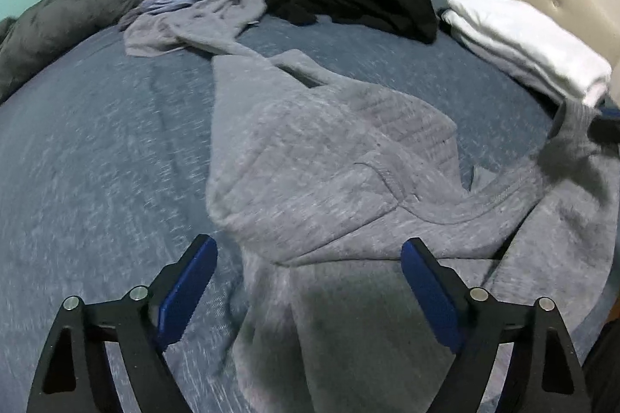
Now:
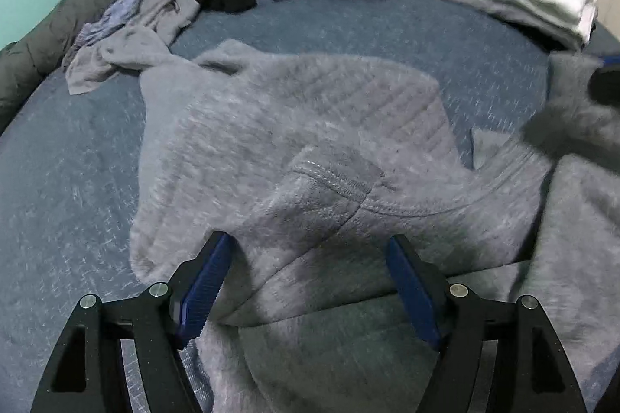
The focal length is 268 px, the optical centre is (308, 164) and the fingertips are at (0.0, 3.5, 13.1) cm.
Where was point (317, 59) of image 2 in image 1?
[379, 89]
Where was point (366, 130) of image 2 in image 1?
[404, 146]
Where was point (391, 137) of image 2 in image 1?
[418, 155]
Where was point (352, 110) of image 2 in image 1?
[394, 131]
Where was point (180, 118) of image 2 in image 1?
[276, 104]
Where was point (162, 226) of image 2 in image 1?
[241, 180]
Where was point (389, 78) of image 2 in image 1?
[423, 114]
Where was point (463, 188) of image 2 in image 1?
[469, 206]
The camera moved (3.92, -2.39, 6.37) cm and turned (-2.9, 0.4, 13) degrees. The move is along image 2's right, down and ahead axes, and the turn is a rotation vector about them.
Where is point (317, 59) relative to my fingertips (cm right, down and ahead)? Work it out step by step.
In image 1: (379, 89)
Lens distortion: too large to triangulate
Depth by eye ≈ 16.5 cm
Right of the camera ≈ 0.6 cm
Down from the camera ≈ -6.8 cm
Offset = (right, down, depth) - fingertips = (0.6, -6.8, 16.5) - (0.0, 3.5, 13.1) = (0.6, -10.3, 3.4) cm
Between the fingers? no
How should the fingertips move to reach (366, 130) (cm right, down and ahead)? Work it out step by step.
In image 1: (404, 146)
Lens distortion: too large to triangulate
Depth by eye ≈ 15.7 cm
Right of the camera = (x - centre x) × depth / focal length = (366 - 308) × 15.7 / 268 = 3.4 cm
Down from the camera = (y - centre y) × depth / focal length = (130 - 164) × 15.7 / 268 = -2.0 cm
Offset = (right, down, depth) - fingertips = (3.4, -2.0, 15.7) - (0.0, 3.5, 13.1) = (3.4, -5.5, 2.6) cm
Between the fingers? no
